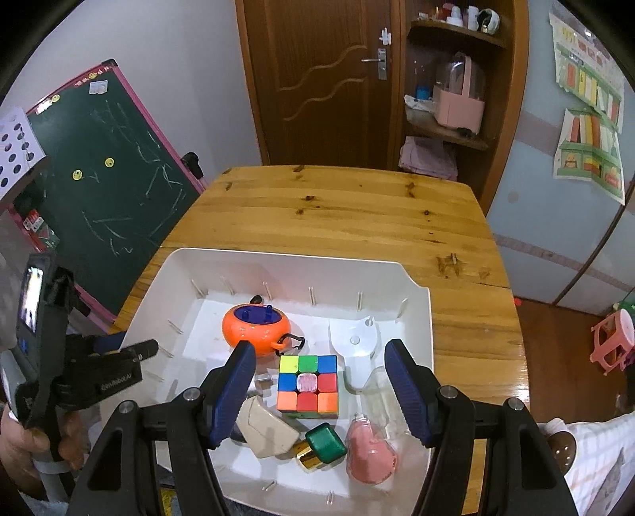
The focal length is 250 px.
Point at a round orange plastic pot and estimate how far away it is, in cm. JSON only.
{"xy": [256, 327], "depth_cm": 23.4}
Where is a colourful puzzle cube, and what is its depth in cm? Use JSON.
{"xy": [309, 386], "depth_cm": 20.3}
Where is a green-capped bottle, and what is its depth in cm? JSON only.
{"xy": [323, 444], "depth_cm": 18.2}
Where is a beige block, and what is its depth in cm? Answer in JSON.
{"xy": [267, 430], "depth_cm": 18.4}
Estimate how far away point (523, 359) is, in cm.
23.9
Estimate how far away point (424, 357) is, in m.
0.20
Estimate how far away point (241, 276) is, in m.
0.30
